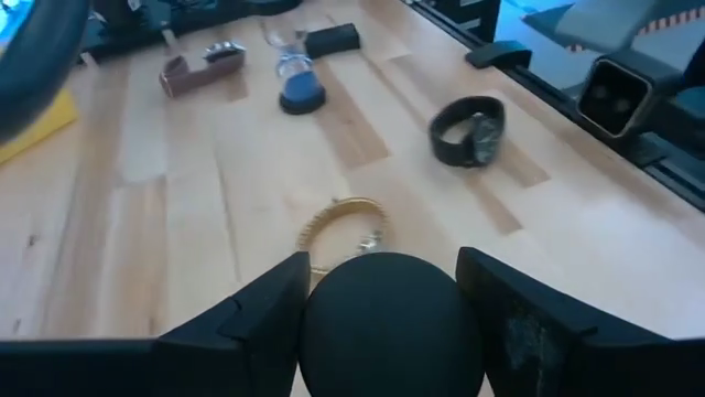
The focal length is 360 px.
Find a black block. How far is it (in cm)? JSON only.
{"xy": [329, 41], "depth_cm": 39.8}
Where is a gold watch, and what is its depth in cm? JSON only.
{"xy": [344, 225], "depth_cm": 24.2}
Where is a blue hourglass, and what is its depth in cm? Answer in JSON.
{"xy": [297, 82], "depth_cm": 32.1}
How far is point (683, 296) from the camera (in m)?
0.183
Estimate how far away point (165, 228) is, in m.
0.259
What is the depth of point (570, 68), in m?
1.736
